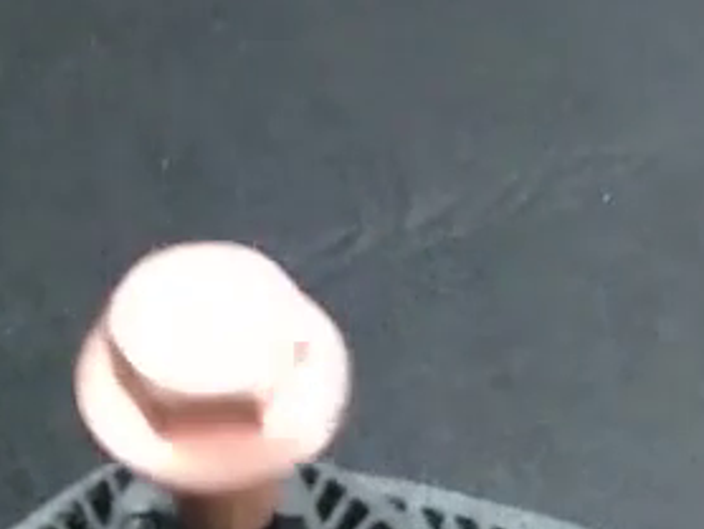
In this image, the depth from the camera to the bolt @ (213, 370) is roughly 10 centimeters.
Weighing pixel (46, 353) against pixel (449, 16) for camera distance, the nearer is pixel (46, 353).
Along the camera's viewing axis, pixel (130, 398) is 10 centimeters out.
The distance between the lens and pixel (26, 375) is 27 centimeters.
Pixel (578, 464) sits 30 centimeters from the camera.
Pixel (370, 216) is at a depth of 32 centimeters.
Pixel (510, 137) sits 34 centimeters from the camera.
